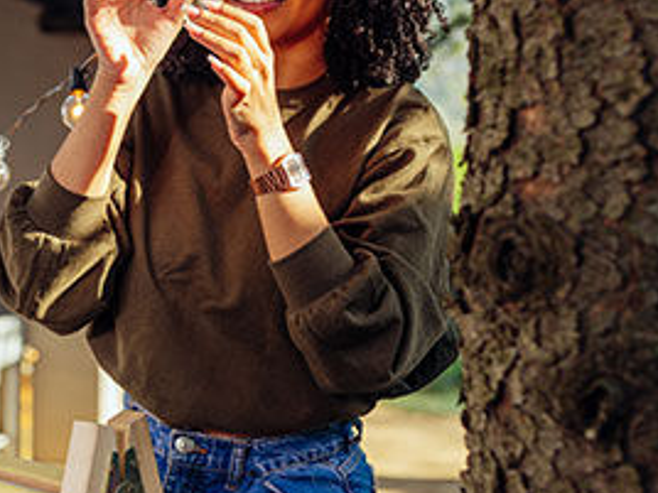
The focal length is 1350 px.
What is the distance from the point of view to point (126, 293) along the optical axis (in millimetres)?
1596

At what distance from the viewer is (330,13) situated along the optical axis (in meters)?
1.66

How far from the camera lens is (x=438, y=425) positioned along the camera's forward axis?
8.77m

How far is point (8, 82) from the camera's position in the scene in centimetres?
647

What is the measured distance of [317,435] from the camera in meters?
1.60

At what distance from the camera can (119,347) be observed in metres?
1.61

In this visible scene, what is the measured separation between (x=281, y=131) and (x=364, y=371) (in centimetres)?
27

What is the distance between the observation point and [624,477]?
1296mm

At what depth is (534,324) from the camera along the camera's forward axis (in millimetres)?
1335

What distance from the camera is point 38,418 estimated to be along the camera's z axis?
6.49 metres

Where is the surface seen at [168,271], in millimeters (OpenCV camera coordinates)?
(-187, 29, 1568)

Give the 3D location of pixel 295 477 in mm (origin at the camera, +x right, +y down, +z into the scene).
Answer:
(-39, 264, 1568)

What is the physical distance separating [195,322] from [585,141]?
0.50 m

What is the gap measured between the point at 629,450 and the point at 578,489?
7 cm

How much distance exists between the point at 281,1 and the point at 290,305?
406mm

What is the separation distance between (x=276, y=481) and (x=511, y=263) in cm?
41

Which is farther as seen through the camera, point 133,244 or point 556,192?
point 133,244

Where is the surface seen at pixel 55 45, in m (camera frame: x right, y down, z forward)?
(-1.31, -0.97, 6.39)

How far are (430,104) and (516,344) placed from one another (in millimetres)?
402

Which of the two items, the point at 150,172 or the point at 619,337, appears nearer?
the point at 619,337

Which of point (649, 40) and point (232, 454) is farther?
point (232, 454)
